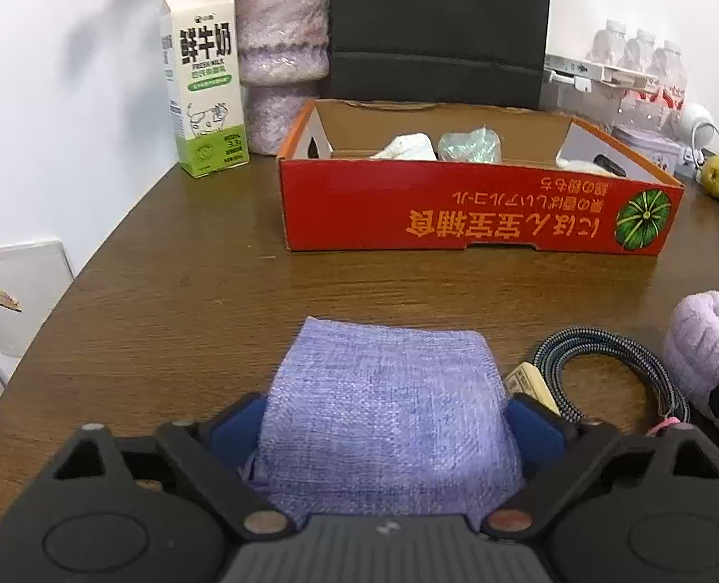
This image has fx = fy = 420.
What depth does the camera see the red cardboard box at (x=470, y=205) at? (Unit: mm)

280 mm

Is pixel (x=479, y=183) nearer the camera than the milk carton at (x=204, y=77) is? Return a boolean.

true

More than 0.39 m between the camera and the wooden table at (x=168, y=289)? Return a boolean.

false

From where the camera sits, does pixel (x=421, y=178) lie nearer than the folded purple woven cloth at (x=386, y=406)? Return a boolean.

false

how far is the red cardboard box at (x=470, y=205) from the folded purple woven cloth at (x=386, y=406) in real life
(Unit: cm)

18.6 cm

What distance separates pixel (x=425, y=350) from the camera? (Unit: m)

0.167 m

